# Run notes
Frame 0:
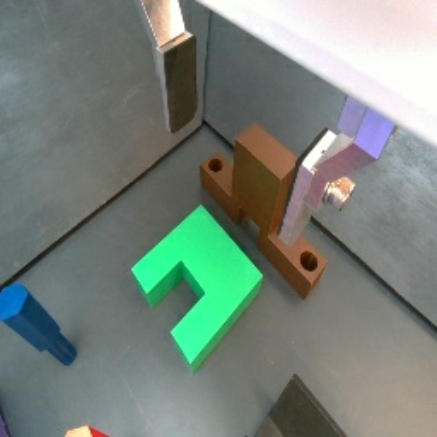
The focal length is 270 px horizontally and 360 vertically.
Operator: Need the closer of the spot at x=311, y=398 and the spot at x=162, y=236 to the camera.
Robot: Closer: the spot at x=311, y=398
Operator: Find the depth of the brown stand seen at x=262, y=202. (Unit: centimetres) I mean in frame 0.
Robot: 28.4 cm or so.
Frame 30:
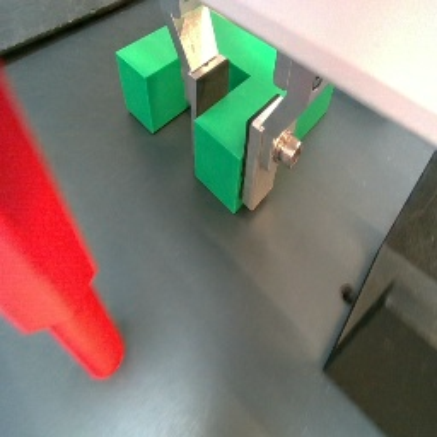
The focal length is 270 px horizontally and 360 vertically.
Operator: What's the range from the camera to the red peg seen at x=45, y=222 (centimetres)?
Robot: Approximately 5.4 cm.
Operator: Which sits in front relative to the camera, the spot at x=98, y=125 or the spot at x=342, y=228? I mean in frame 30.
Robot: The spot at x=342, y=228 is closest.
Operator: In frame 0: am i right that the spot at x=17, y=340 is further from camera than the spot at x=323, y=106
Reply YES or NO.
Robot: NO
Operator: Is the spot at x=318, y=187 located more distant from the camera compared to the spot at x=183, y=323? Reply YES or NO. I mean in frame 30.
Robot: YES
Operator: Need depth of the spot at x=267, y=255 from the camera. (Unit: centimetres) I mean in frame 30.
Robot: It's about 13.2 cm away.
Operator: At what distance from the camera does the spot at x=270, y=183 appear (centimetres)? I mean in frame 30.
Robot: Somewhere near 14.3 cm.
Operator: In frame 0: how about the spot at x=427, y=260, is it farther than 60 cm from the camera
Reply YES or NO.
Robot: NO
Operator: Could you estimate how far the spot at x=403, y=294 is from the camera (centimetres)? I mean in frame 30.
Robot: The camera is 6.9 cm from the spot at x=403, y=294.
